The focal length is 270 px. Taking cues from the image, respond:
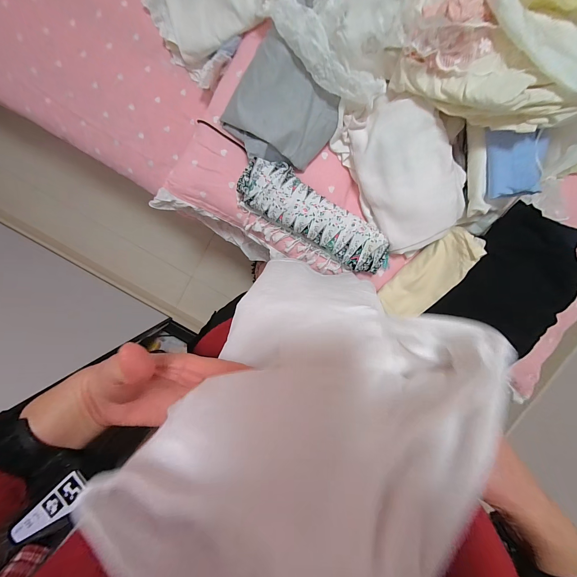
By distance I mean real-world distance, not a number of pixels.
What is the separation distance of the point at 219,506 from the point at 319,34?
0.602m

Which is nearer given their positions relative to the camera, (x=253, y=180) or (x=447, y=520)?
(x=447, y=520)

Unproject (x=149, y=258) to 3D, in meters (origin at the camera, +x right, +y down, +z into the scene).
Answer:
(-0.629, -0.137, 1.203)

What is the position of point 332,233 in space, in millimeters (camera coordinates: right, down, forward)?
(86, -110, 527)

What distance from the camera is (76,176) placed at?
1167mm

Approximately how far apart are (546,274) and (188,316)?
1.216m

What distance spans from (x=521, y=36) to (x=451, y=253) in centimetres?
32.4

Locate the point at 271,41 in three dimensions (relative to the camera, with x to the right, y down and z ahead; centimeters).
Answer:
(-3.0, -43.9, 46.9)

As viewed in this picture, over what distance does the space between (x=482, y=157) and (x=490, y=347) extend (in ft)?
1.496

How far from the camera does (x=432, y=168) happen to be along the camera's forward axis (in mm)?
472

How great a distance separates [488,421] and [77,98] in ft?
3.115

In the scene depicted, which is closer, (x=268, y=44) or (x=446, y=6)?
(x=446, y=6)

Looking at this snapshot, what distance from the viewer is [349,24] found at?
0.394 meters

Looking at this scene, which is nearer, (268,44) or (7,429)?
(7,429)

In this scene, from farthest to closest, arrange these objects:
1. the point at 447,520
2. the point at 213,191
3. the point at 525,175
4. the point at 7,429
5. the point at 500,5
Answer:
the point at 213,191, the point at 525,175, the point at 500,5, the point at 7,429, the point at 447,520

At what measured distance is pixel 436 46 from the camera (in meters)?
0.387

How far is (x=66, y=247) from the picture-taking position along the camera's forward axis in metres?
1.153

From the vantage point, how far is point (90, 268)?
46.06 inches

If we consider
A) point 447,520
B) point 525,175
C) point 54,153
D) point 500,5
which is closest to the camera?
point 447,520

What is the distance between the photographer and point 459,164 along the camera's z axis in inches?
19.30

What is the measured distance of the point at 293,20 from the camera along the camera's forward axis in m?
0.429

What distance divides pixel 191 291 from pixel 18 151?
3.084 ft

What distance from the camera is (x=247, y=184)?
51.5 cm
